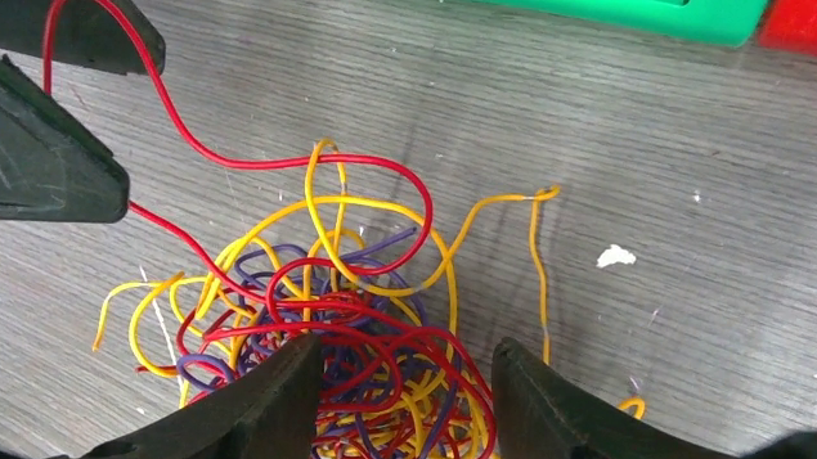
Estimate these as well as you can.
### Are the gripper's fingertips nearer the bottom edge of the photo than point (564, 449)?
No

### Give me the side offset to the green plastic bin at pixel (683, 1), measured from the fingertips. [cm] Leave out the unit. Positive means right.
6.3

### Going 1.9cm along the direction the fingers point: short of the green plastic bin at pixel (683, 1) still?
Yes

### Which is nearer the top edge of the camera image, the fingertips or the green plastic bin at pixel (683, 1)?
The green plastic bin at pixel (683, 1)

